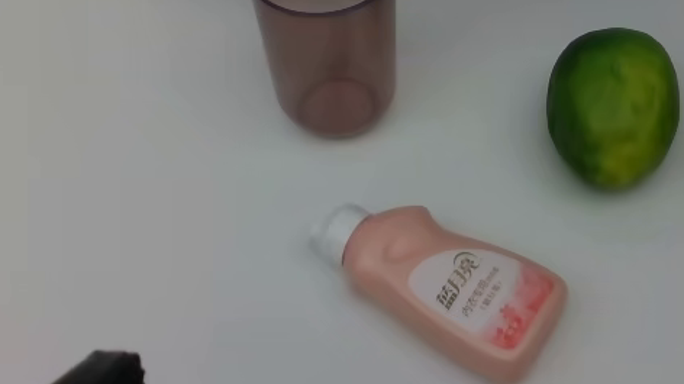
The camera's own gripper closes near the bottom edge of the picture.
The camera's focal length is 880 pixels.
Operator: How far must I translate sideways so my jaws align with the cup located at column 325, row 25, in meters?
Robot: Left: 0.037 m.
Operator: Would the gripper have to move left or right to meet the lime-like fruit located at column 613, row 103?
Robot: Right.
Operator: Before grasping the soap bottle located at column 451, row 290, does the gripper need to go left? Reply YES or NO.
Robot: NO.
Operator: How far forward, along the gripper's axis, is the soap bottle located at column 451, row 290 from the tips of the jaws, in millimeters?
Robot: 222 mm.
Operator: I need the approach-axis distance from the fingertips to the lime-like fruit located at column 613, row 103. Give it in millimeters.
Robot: 283 mm.
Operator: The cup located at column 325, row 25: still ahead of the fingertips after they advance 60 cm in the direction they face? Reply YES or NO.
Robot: NO.
